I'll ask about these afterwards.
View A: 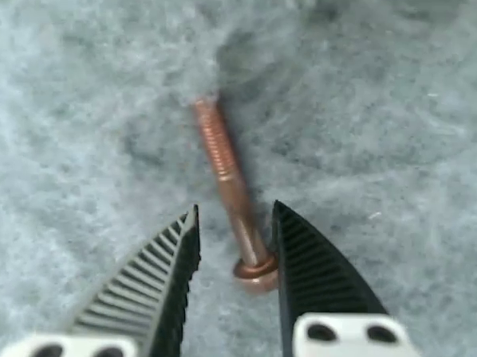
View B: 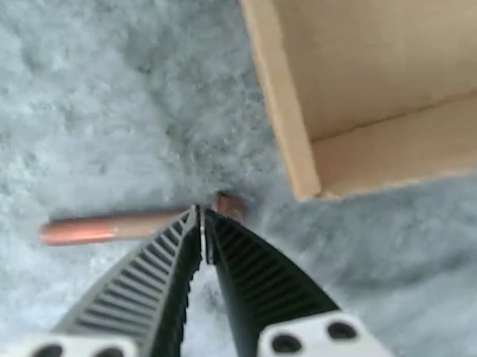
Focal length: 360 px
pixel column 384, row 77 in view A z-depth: 112 millimetres
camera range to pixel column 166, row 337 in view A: 82 millimetres
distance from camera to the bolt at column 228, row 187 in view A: 122 millimetres
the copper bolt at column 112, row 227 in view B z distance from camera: 137 millimetres
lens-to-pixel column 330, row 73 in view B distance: 120 millimetres
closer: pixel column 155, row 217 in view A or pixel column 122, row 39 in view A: pixel column 122, row 39 in view A
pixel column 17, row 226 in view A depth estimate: 136 millimetres
